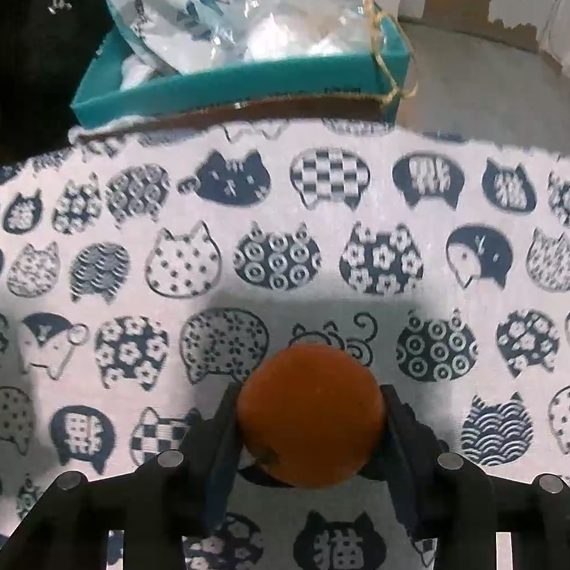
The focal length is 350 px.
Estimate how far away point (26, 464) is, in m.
0.125
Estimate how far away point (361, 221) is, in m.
0.171
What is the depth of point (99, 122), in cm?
27.9
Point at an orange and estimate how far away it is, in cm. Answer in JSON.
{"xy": [310, 411], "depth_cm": 8.9}
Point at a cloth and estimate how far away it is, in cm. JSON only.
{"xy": [528, 296], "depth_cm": 16.2}
